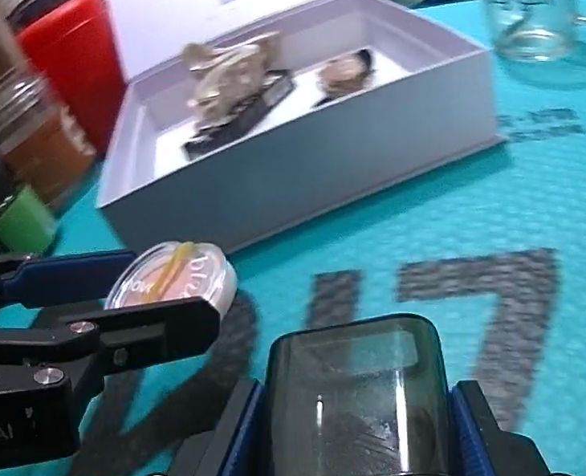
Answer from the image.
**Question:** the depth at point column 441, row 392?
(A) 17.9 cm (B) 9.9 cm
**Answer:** B

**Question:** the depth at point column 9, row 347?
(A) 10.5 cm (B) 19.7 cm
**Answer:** A

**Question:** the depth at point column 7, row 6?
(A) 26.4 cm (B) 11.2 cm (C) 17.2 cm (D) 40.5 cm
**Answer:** D

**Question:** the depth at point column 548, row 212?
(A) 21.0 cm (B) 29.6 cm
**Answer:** A

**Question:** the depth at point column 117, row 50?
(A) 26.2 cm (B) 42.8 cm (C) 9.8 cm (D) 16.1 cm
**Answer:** B

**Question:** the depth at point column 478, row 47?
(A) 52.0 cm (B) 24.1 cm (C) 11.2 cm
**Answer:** B

